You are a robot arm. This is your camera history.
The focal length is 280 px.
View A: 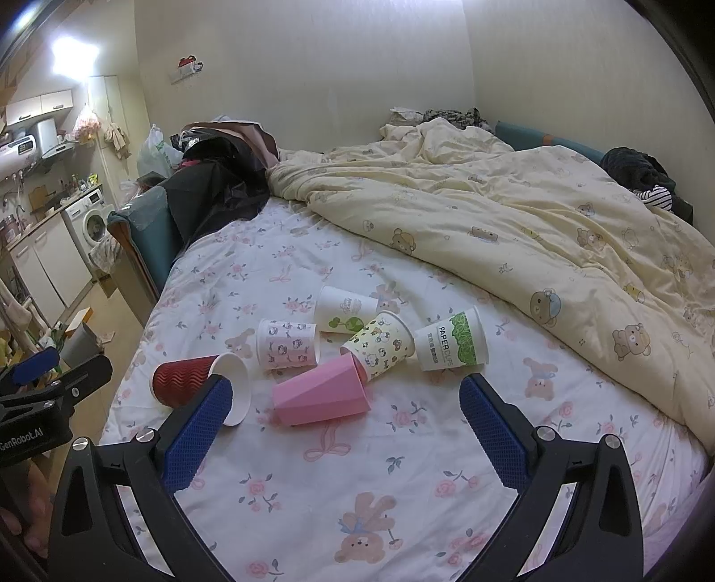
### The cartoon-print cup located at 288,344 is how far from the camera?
roughly 32.4 centimeters

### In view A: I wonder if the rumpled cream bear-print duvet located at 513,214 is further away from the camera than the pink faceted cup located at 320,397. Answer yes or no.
yes

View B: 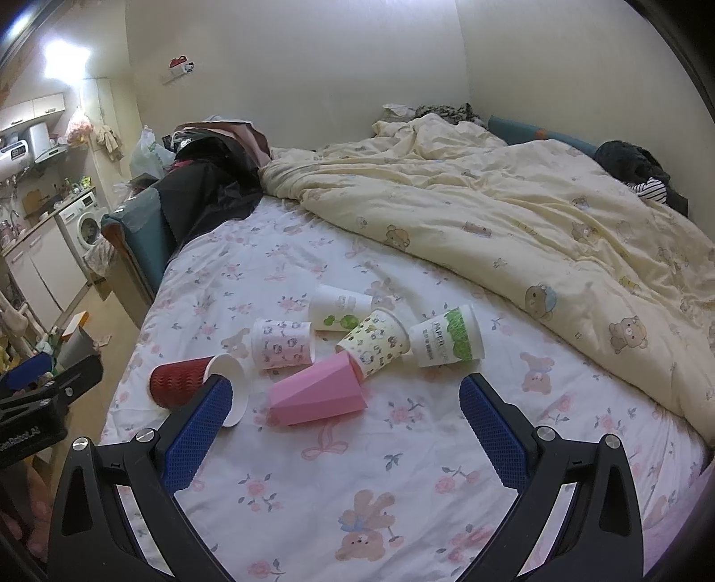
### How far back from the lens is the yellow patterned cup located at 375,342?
roughly 30.7 centimeters

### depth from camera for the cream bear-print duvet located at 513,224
roughly 45.5 centimeters

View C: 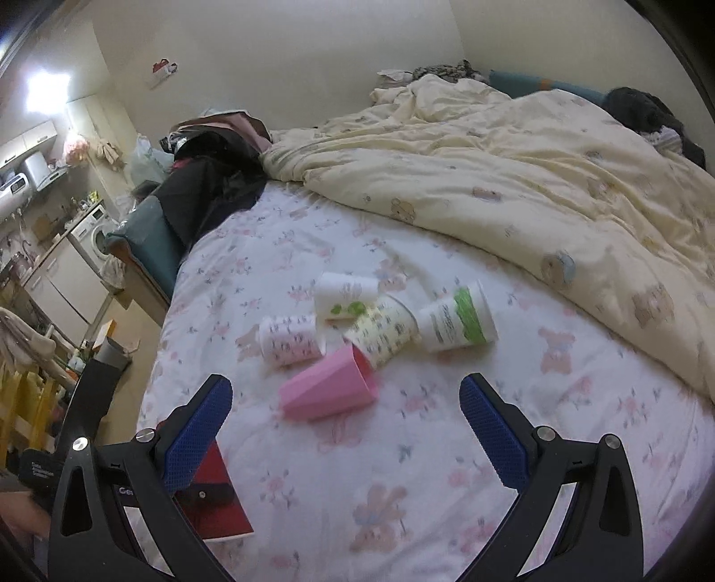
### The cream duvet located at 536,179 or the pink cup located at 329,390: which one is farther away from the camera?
the cream duvet

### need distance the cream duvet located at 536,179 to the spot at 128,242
roughly 84.0 centimeters

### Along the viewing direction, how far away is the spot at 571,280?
roughly 25.8 centimeters

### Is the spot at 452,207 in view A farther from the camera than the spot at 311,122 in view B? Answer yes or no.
no

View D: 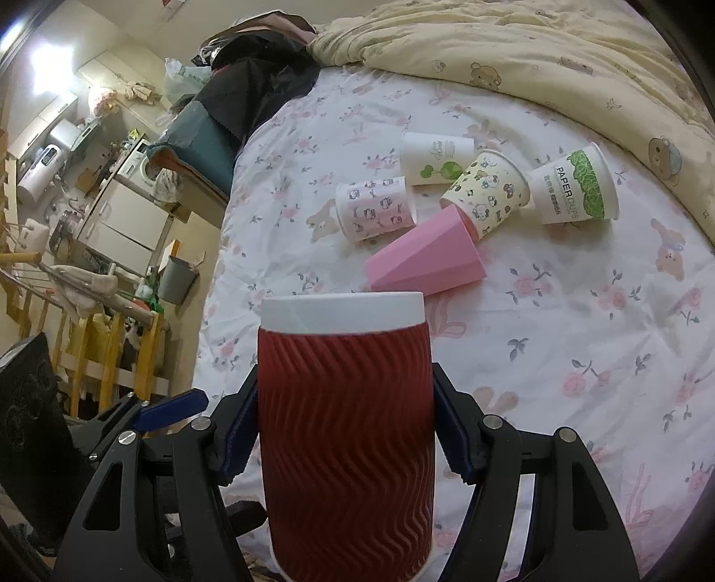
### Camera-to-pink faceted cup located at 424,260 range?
roughly 21.1 centimeters

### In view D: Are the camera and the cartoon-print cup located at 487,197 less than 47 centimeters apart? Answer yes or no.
yes

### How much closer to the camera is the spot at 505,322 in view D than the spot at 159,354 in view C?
21.9 centimeters

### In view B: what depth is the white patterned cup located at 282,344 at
roughly 32.2 centimeters

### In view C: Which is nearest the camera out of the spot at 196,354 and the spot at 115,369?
the spot at 196,354

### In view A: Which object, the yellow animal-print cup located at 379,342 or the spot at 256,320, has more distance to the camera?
the spot at 256,320

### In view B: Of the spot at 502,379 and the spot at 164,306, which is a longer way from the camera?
the spot at 164,306

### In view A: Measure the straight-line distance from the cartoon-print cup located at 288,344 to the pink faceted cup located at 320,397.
roughly 8.4 centimeters

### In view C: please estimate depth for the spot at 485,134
roughly 58.9 centimeters

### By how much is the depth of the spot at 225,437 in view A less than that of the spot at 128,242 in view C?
17.8 centimeters

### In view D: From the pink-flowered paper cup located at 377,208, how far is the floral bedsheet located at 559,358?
roughly 21.4 centimeters

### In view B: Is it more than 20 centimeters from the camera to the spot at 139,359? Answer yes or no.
yes

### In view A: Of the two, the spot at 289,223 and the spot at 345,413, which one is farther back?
the spot at 289,223

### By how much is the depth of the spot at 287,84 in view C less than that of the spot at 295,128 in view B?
18.9 centimeters

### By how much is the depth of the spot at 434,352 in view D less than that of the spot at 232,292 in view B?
27.4 centimeters

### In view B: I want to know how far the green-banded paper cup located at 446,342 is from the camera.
roughly 29.0 centimeters

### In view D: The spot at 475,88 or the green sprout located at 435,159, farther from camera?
the spot at 475,88

